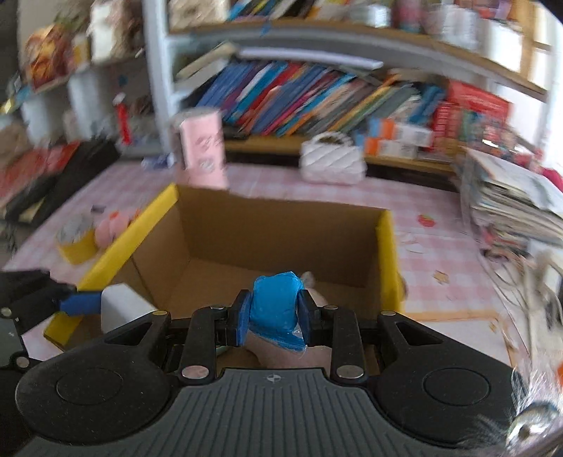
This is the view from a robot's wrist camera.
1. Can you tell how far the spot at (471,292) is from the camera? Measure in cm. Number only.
29.2
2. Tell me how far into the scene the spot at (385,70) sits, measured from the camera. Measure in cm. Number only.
49.3
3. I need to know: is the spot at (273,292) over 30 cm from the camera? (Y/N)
N
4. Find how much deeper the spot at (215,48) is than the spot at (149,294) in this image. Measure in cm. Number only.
22.6
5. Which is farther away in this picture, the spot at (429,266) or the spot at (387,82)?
spot at (387,82)
